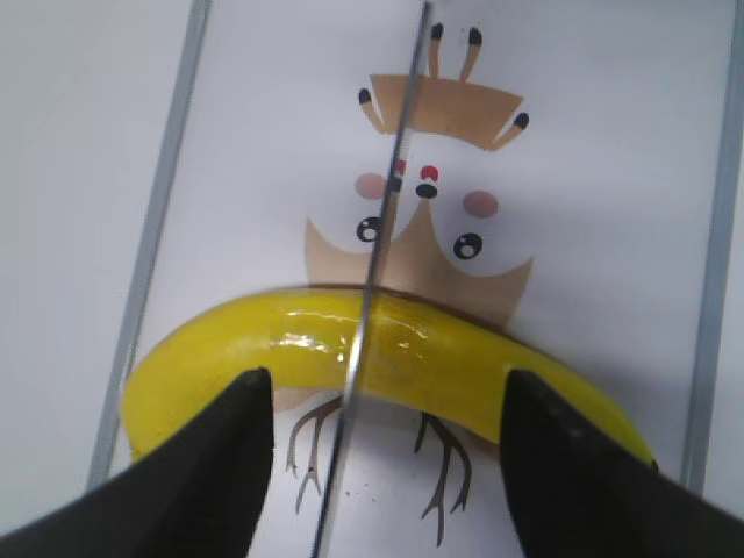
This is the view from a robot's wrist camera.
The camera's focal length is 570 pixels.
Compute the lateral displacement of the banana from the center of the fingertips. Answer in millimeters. 17 millimeters to the right.
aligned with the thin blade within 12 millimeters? No.
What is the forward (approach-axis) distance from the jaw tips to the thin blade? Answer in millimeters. About 62 millimeters.
